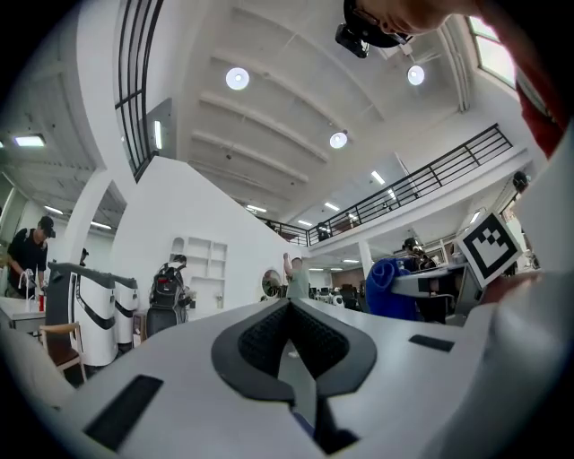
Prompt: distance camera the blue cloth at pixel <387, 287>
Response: About 18.4 cm from the camera.

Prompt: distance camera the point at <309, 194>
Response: About 670.3 cm from the camera.

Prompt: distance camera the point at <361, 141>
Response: About 433.9 cm from the camera.

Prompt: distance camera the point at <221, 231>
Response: About 246.0 cm from the camera.

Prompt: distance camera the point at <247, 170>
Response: About 571.9 cm from the camera.

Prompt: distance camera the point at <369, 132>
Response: About 404.4 cm from the camera.

